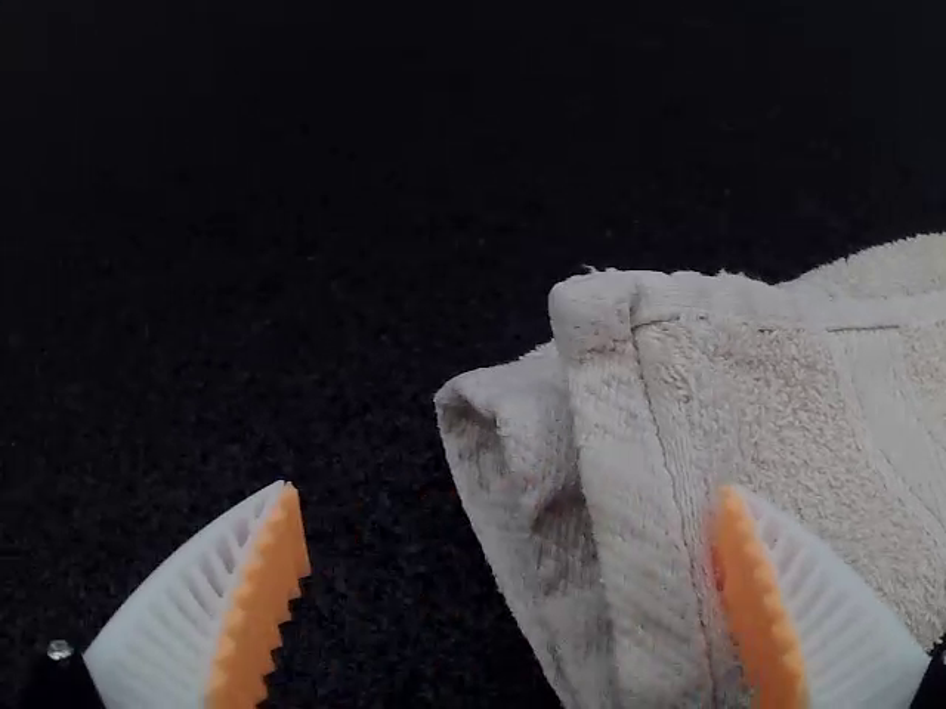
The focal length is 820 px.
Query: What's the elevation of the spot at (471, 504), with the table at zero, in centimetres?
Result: 0.0 cm
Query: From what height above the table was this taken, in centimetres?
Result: 14.5 cm
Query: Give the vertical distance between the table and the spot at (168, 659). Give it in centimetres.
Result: 5.3 cm
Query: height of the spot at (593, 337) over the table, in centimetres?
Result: 4.1 cm
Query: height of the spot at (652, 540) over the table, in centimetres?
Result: 3.4 cm
